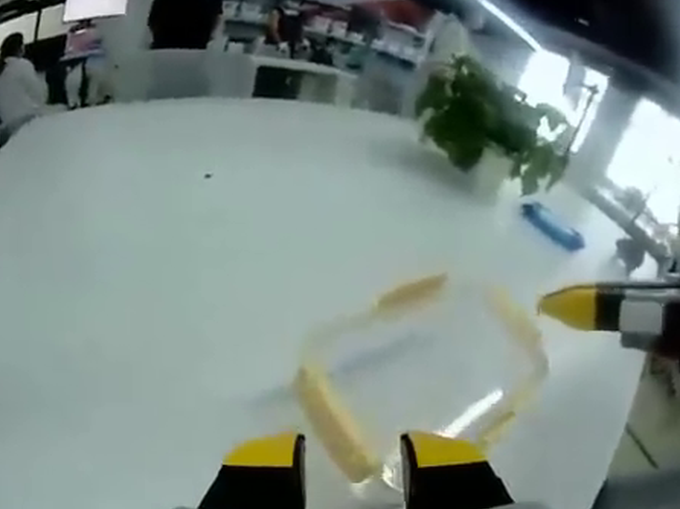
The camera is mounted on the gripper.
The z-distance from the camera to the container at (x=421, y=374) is 10 in.
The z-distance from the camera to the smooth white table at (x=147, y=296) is 10 in.
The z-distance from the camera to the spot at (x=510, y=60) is 158 in.
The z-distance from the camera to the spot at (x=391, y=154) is 29 in.
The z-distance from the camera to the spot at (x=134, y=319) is 9 in.
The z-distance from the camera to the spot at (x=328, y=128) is 32 in.
